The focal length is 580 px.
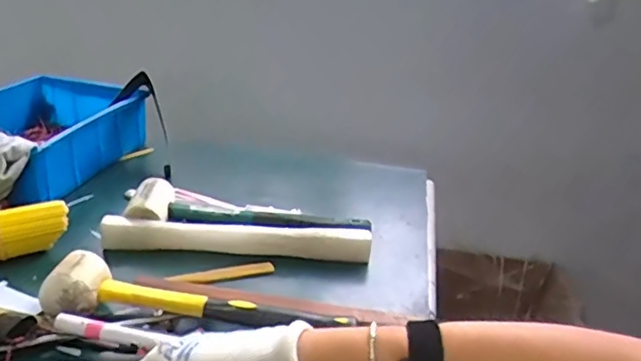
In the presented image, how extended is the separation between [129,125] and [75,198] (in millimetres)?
176

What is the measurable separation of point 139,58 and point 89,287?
1293 millimetres

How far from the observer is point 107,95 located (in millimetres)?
990

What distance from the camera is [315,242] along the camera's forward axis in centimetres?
66.3

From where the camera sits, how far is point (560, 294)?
1311mm

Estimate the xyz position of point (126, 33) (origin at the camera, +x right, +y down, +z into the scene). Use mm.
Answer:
(-545, -412, 1642)

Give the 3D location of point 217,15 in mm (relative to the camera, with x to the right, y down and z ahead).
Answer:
(-275, -443, 1570)

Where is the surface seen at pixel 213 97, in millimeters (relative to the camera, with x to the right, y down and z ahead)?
(-307, -238, 1684)

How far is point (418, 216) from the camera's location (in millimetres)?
802

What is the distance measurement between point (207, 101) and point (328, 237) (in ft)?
3.672

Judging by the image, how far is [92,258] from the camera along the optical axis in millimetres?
548

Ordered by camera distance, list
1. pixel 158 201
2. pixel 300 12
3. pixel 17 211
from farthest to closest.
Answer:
pixel 300 12 > pixel 158 201 > pixel 17 211

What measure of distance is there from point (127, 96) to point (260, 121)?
769 millimetres

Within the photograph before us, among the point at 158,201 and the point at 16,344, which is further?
the point at 158,201

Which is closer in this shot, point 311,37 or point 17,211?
point 17,211

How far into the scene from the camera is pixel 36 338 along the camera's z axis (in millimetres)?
493

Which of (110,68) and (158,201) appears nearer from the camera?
(158,201)

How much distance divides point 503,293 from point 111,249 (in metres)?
1.025

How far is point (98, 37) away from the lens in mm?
1682

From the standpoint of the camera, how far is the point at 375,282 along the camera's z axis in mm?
663

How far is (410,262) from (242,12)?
1.062 m

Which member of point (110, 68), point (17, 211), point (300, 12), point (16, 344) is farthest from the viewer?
point (110, 68)

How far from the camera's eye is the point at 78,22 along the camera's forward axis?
1.650 meters
